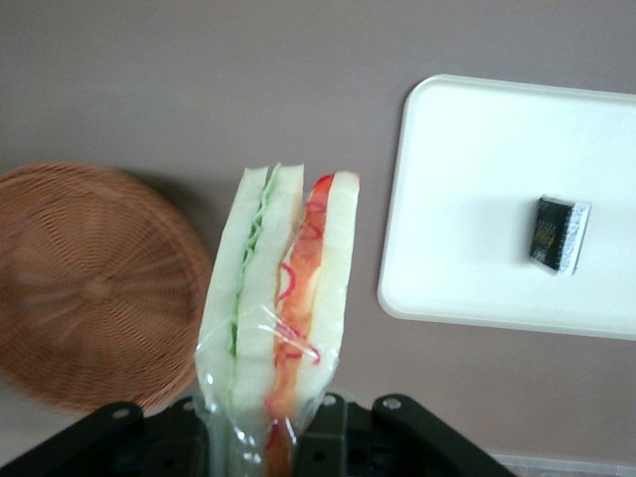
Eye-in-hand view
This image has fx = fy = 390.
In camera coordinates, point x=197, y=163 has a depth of 42 centimeters.
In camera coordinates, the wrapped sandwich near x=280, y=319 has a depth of 11 centimeters.
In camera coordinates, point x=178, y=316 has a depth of 45 centimeters.
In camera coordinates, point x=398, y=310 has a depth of 46 centimeters.
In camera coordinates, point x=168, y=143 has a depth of 42 centimeters.
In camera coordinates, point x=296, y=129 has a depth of 41 centimeters.
